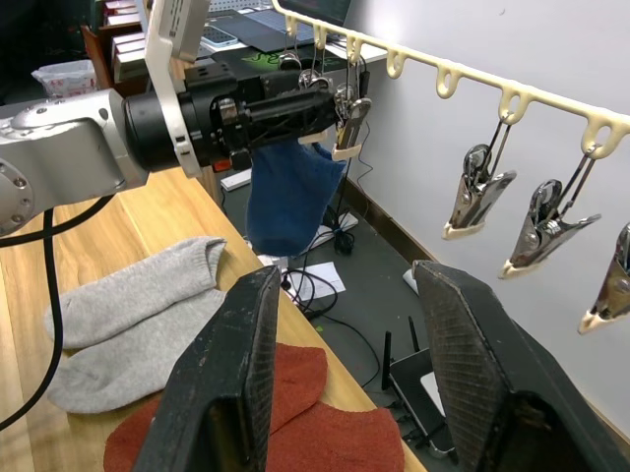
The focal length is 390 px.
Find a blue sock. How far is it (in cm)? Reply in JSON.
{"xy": [296, 177], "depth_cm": 31.1}
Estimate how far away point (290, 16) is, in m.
0.321
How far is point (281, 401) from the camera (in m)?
0.301
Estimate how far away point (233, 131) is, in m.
0.226
